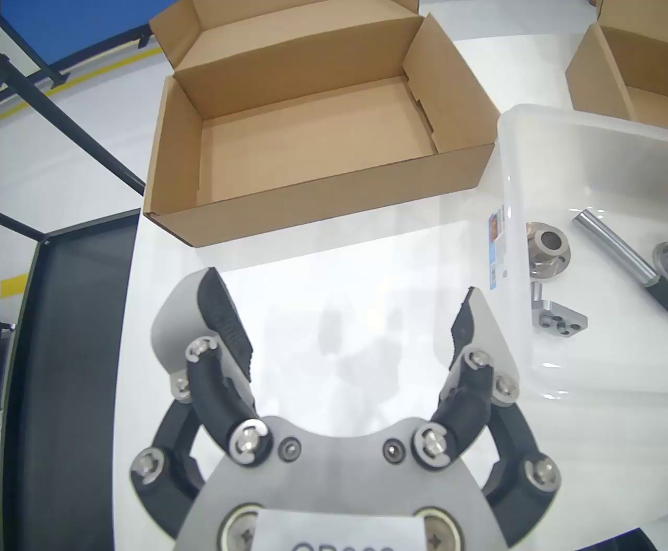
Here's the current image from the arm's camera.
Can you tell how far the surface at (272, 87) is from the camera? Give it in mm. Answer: 333 mm
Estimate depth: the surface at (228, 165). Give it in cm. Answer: 33 cm
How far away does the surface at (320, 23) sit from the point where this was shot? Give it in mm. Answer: 344 mm
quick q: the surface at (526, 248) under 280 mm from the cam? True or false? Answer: true
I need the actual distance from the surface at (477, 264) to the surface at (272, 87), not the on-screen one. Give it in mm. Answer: 347 mm
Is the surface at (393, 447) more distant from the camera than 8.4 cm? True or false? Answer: false
